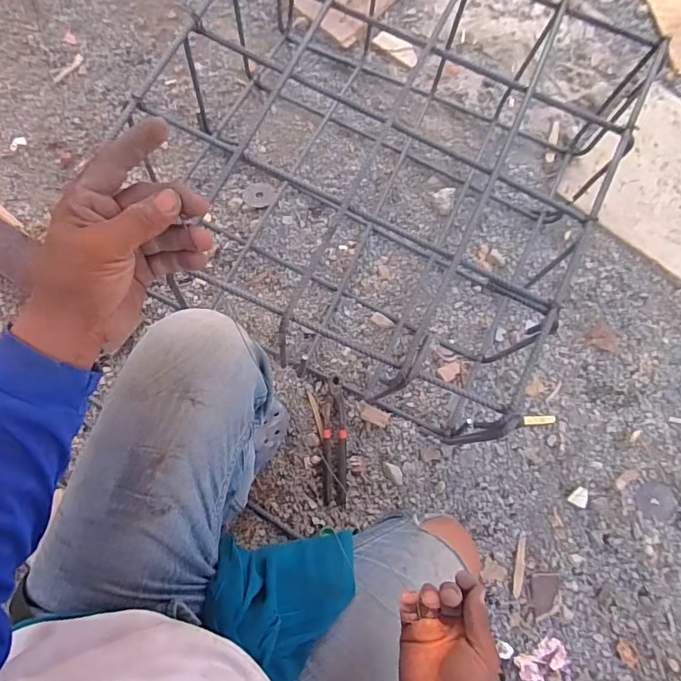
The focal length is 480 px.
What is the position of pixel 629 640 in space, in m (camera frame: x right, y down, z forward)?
(0.492, 0.515, 0.819)

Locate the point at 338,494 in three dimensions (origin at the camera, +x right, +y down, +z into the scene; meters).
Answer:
(-0.005, 0.270, 0.815)

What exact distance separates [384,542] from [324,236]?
594 mm

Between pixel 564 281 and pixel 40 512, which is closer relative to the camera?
pixel 40 512

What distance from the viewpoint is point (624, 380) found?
961 mm

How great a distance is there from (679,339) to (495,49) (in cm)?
74.5

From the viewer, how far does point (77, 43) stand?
1024 mm

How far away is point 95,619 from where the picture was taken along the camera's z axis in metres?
0.367

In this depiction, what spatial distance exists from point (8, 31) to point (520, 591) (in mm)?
1506

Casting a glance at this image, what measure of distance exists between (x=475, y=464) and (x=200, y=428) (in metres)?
0.606

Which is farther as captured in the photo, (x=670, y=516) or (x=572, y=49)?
(x=572, y=49)

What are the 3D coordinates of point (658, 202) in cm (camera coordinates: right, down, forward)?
(64.8, -27.8, 105.2)

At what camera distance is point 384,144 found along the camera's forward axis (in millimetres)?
1032

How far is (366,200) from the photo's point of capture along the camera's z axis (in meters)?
1.001

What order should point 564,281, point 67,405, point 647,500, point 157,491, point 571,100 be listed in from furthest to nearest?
point 571,100 → point 564,281 → point 647,500 → point 157,491 → point 67,405

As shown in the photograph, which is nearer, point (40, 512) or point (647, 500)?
point (40, 512)

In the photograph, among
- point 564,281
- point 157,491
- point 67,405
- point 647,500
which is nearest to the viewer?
point 67,405

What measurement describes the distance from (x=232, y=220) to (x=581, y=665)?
1004 mm

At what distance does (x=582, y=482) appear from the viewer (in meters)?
0.892

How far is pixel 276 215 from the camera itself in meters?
0.955

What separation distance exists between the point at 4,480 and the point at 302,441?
57.5 cm

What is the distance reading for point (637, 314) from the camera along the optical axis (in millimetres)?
1000

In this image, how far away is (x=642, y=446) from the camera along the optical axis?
0.926 m
